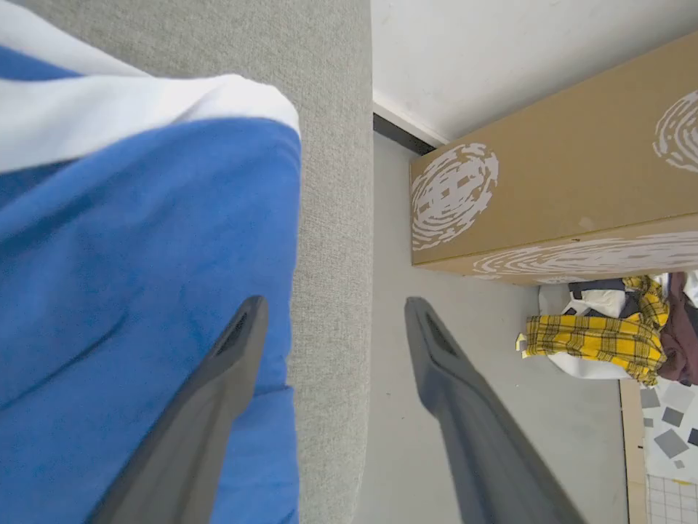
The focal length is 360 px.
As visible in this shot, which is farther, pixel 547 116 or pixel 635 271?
pixel 635 271

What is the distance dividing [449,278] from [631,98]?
1.759 feet

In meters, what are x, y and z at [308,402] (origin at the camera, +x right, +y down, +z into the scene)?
(-0.021, 0.073, 0.186)

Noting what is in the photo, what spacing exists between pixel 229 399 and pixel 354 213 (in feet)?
0.524

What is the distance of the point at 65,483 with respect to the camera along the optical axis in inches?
4.05

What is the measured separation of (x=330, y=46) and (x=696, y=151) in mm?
553

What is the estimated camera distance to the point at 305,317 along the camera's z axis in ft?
0.617

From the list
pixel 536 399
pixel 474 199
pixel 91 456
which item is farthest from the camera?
pixel 536 399

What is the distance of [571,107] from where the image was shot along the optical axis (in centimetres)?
62.2

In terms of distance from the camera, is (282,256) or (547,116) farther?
(547,116)

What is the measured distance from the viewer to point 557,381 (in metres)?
1.233

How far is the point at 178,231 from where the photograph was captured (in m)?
0.128

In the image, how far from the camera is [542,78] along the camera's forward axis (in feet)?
2.141

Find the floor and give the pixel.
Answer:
(390, 239)

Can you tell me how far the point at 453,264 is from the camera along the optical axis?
2.786 feet

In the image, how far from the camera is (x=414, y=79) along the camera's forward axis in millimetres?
666

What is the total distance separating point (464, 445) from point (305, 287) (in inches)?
5.18

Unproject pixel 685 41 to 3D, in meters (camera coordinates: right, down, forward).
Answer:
(0.486, -0.319, 0.501)
